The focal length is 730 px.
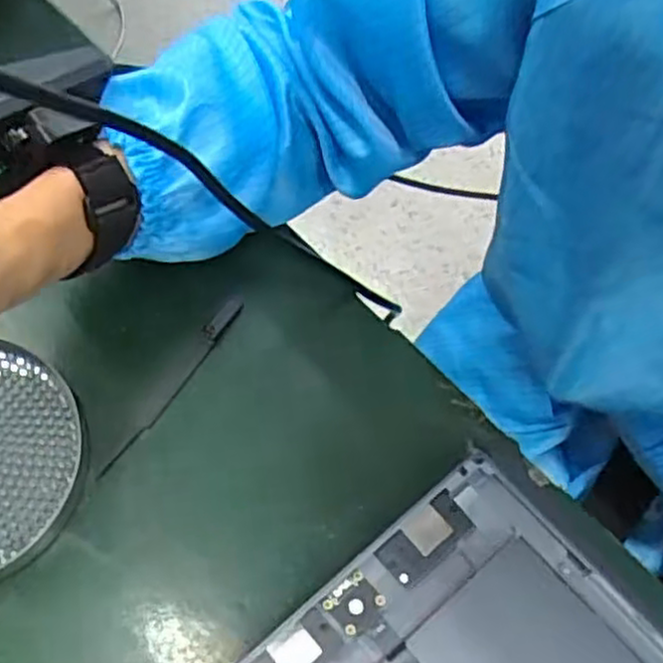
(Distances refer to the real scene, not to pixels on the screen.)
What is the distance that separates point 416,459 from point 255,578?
0.302 ft

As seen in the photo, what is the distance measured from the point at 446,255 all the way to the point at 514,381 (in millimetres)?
803

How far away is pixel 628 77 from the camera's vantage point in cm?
27.1

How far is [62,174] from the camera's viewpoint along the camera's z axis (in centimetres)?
27.9

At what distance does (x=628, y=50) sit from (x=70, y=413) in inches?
10.59

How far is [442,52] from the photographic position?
0.307m

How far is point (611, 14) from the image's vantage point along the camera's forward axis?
257 mm

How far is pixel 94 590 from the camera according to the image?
0.306 meters

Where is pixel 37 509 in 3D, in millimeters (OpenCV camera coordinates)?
(-132, 79, 309)

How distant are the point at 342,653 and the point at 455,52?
0.799 feet

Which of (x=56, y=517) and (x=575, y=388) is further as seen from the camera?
(x=575, y=388)

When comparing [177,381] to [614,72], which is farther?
[177,381]

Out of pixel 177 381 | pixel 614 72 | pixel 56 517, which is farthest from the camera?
pixel 177 381

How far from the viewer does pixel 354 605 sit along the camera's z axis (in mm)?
292

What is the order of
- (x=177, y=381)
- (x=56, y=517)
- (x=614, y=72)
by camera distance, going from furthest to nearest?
(x=177, y=381) → (x=56, y=517) → (x=614, y=72)

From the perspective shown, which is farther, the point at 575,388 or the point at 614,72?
the point at 575,388

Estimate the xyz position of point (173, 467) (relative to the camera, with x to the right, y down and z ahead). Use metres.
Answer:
(-0.076, 0.064, 0.336)

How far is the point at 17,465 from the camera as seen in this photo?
1.040ft

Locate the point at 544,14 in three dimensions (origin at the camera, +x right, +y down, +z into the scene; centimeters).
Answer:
(7.0, -10.8, 26.0)

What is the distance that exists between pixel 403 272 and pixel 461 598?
1.022 meters

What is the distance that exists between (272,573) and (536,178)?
0.665 feet

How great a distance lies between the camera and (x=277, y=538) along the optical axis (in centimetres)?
32.7

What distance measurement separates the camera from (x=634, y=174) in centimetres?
29.6
